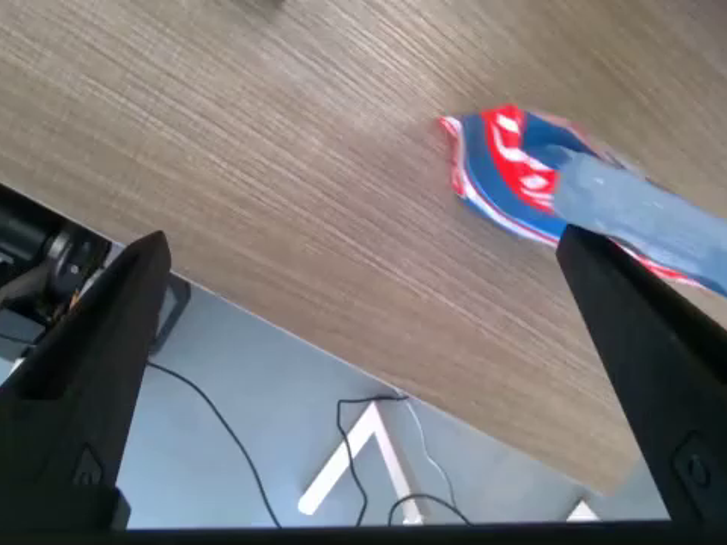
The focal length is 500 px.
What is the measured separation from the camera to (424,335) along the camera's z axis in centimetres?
30.7

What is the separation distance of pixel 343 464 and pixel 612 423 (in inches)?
41.34

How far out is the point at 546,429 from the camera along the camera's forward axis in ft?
1.17

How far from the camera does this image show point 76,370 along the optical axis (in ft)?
0.26

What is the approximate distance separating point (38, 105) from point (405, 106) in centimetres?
17.9

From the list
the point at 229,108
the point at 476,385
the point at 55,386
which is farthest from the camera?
the point at 476,385

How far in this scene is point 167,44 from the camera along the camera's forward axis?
8.87 inches

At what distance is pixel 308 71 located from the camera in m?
0.24

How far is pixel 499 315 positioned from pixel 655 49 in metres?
0.17

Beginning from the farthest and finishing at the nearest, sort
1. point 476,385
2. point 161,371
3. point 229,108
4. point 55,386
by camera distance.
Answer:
point 161,371 > point 476,385 > point 229,108 > point 55,386

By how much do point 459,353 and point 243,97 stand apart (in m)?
0.20

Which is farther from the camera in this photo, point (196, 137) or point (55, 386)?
point (196, 137)

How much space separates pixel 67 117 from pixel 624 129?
0.29m

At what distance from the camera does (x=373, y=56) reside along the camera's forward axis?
0.812ft

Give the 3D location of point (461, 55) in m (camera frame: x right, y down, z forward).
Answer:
(0.049, -0.111, 0.256)

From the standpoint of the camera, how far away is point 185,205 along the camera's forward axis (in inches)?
9.84

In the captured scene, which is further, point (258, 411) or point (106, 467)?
point (258, 411)

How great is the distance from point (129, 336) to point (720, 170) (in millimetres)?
343

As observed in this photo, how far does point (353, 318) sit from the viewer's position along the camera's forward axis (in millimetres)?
292

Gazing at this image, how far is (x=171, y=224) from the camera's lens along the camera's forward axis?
25.1cm

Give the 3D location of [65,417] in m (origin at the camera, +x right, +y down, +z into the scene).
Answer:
(-0.044, 0.022, 0.070)

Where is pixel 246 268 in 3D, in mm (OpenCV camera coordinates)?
(-65, -2, 268)
